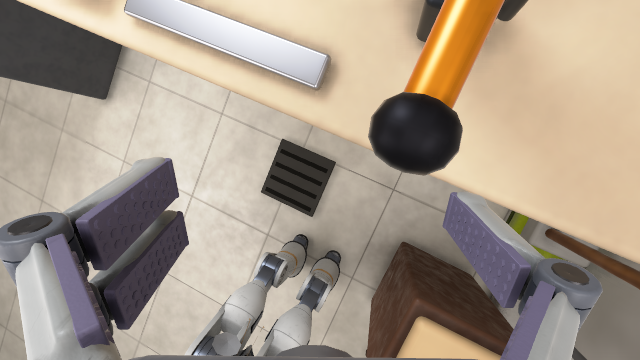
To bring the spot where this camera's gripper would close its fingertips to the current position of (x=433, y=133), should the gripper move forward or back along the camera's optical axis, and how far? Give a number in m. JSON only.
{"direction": "forward", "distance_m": 0.021}

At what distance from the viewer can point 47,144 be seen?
1.670 m

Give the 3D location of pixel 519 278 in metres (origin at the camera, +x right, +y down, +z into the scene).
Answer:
(0.061, 0.030, 0.088)

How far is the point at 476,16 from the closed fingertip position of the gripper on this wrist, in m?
0.150

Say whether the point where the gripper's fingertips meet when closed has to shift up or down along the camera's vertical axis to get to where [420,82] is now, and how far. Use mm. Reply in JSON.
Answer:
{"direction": "up", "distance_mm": 73}

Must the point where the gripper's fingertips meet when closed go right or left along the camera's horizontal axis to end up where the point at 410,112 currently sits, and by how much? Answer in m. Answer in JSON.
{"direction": "right", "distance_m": 0.051}

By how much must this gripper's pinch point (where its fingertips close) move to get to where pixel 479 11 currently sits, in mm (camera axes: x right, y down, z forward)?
(97, -112, 39)

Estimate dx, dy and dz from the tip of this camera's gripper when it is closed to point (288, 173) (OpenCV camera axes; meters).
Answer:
(-0.145, -0.042, 1.218)

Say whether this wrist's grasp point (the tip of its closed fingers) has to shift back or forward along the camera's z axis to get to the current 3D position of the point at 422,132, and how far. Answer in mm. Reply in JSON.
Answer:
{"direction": "forward", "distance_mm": 21}

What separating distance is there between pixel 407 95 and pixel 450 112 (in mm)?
25

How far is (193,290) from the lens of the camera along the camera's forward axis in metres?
1.518

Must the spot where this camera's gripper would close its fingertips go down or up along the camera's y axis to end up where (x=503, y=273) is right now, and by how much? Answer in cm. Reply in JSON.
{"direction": "down", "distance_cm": 1.8}

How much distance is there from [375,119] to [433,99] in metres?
0.033

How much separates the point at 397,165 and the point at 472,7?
0.104 m

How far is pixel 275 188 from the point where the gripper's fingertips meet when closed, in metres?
1.253

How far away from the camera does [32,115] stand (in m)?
1.681

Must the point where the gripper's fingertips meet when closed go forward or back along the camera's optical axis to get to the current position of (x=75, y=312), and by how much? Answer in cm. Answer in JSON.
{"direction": "back", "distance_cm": 8.0}

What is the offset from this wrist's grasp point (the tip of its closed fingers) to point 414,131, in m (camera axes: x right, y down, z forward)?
(0.053, -0.038, 0.022)

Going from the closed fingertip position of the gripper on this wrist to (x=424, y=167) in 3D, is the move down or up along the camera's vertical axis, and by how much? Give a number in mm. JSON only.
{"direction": "up", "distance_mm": 19}

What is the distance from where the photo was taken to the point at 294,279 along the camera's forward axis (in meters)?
1.394
